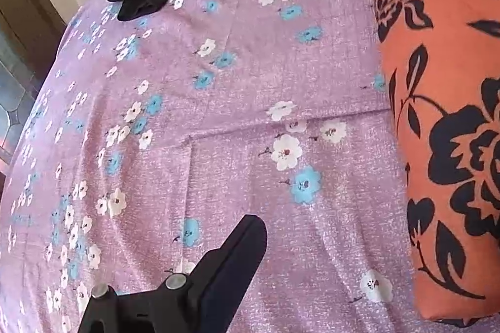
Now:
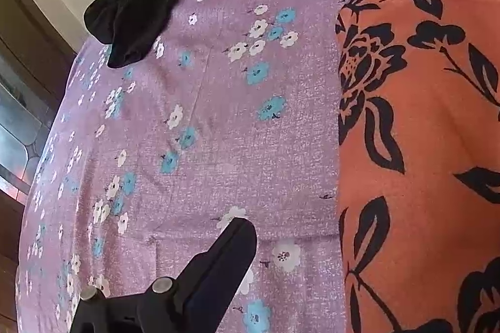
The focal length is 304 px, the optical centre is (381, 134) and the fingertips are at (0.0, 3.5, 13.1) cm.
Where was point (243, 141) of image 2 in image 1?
[284, 57]
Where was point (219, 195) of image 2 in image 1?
[264, 95]
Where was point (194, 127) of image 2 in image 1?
[230, 52]
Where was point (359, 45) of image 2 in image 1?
out of view
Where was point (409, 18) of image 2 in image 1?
out of view
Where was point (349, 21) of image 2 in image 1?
out of view
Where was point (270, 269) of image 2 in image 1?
[319, 142]
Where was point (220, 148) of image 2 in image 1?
[261, 63]
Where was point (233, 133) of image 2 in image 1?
[273, 52]
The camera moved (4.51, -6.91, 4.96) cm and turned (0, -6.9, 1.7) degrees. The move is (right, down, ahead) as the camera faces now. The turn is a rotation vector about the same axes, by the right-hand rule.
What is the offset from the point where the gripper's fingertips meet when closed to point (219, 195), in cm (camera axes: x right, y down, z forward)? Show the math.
In image 1: (264, 95)
Lens distortion: too large to triangulate
Estimated depth ≈ 18.3 cm
Right of the camera ≈ -11.0 cm
Down from the camera ≈ 4.2 cm
From the fingertips = (right, down, depth) - fingertips = (-11.0, 4.2, 18.3) - (0.0, 3.5, 13.1) = (-11.0, 0.7, 5.2) cm
If I closed now, would that point be between the fingertips? no
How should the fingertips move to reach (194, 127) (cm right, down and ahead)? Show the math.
In image 1: (230, 52)
Lens distortion: too large to triangulate
Estimated depth ≈ 22.5 cm
Right of the camera ≈ -16.0 cm
Down from the camera ≈ -0.6 cm
From the fingertips = (right, down, depth) - fingertips = (-16.0, -0.6, 22.5) - (0.0, 3.5, 13.1) = (-16.0, -4.1, 9.4) cm
If I closed now, would that point be between the fingertips? no
